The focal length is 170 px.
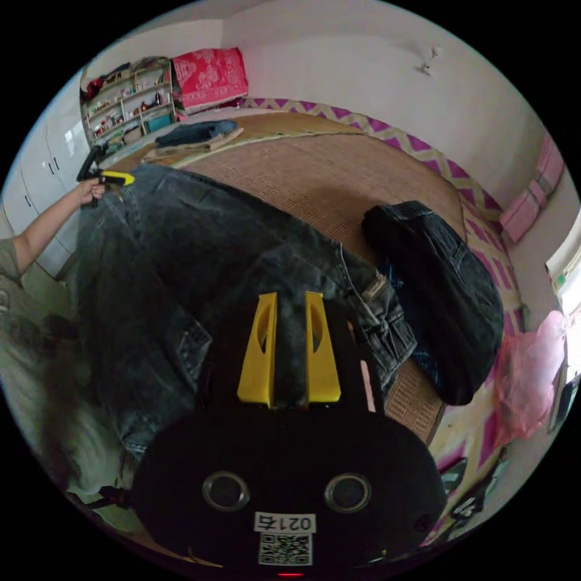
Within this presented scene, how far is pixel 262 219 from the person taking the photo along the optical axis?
37.3cm

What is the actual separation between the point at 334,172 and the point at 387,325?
2.035 ft

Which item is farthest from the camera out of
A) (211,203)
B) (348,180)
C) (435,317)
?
(348,180)

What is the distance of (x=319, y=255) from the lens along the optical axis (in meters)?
0.320

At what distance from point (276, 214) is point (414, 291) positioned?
339 mm

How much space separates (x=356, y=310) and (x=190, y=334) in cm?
26.4

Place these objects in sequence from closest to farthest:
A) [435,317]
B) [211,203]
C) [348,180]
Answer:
[435,317] < [211,203] < [348,180]

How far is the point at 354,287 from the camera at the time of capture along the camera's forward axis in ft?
0.939

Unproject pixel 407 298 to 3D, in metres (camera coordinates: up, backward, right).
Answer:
(-0.007, -0.284, 0.218)

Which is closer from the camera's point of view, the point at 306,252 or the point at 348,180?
the point at 306,252

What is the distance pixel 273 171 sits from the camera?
516mm

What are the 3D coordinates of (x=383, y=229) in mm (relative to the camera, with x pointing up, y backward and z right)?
(148, -346, 209)

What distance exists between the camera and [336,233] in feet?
1.299

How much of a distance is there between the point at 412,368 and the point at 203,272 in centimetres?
44.3

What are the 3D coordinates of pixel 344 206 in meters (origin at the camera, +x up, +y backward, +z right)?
(0.264, -0.462, 0.155)

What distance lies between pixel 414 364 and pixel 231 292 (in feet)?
1.225

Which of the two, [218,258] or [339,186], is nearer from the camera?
[218,258]

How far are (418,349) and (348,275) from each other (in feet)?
0.645

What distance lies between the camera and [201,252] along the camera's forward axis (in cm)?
31.4

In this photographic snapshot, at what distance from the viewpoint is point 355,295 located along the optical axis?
27.8cm

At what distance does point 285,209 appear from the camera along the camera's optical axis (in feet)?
1.361

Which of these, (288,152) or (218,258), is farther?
(288,152)

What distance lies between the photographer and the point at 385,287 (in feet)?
0.901
